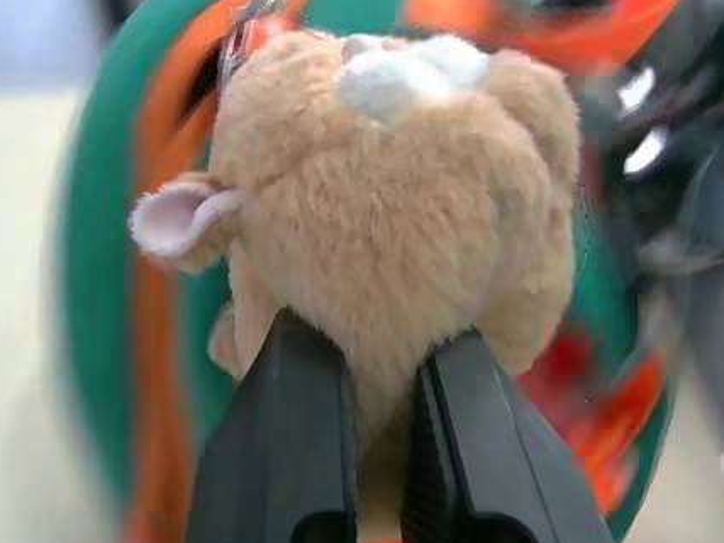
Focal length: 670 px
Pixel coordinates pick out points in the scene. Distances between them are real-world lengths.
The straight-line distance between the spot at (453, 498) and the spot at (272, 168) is 0.045 m.
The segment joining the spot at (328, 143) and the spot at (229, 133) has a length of 0.016 m.
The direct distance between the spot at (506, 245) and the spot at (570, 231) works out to 0.019 m.
